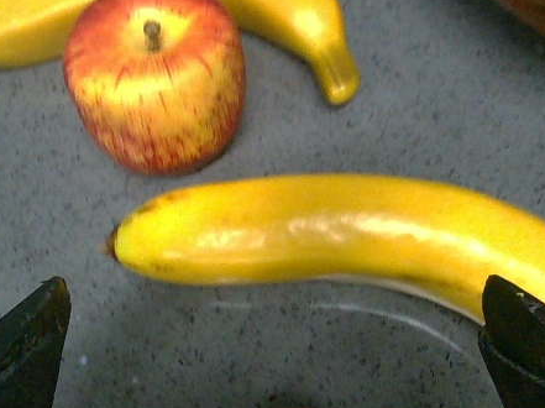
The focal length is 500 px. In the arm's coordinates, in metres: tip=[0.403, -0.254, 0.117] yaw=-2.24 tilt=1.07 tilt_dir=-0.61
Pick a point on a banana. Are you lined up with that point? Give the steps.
Banana: pixel (278, 0)
Where the gripper would land, going straight down: (266, 367)
Offset right in the picture ≈ 0.009 m
Offset up in the picture ≈ 0.146 m
Picture right, in the arm's axes = (cos(yaw), sin(yaw)) = (cos(-2.24), sin(-2.24)) = (-0.620, -0.784)
Picture up, in the arm's axes = (-sin(yaw), cos(yaw)) = (0.784, -0.620)
Move = offset right · picture right + offset up · picture up = 0.009 · (-0.620, -0.784) + 0.146 · (0.784, -0.620) = (0.109, -0.098) m
Goal = tip + move = (0.403, -0.254) + (0.109, -0.098) = (0.512, -0.352) m
Distance to move = √(0.109² + (-0.098)²) = 0.147 m
Lined up (within 0.02 m)? 0.147 ≥ 0.02, so no
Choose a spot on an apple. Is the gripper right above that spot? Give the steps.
Apple: pixel (152, 57)
Where the gripper would land, going straight down: (266, 367)
Offset right in the picture ≈ -0.036 m
Offset up in the picture ≈ 0.088 m
Picture right, in the arm's axes = (cos(yaw), sin(yaw)) = (cos(-2.24), sin(-2.24)) = (-0.620, -0.784)
Picture up, in the arm's axes = (-sin(yaw), cos(yaw)) = (0.784, -0.620)
Move = offset right · picture right + offset up · picture up = -0.036 · (-0.620, -0.784) + 0.088 · (0.784, -0.620) = (0.091, -0.026) m
Goal = tip + move = (0.403, -0.254) + (0.091, -0.026) = (0.494, -0.280) m
Distance to move = √(0.091² + (-0.026)²) = 0.095 m
Lined up (within 0.02 m)? 0.095 ≥ 0.02, so no
